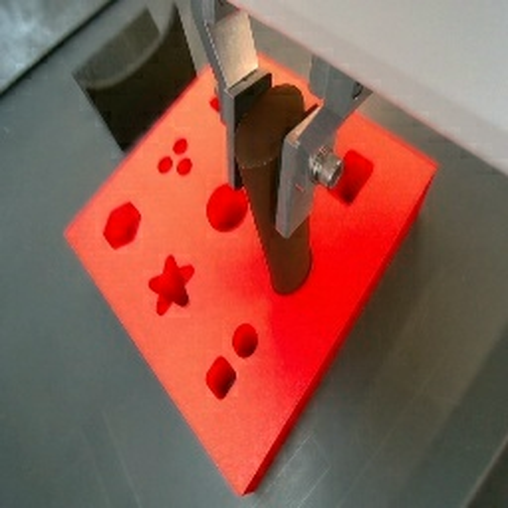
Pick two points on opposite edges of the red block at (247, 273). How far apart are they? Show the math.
Real size ≈ 23.4 cm
Edge pixels: (103, 186), (346, 332)
Size in the image = √((346 − 103)² + (332 − 186)²) = 283 px
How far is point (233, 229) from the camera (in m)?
0.25
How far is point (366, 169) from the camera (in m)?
0.26
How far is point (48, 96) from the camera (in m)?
0.45
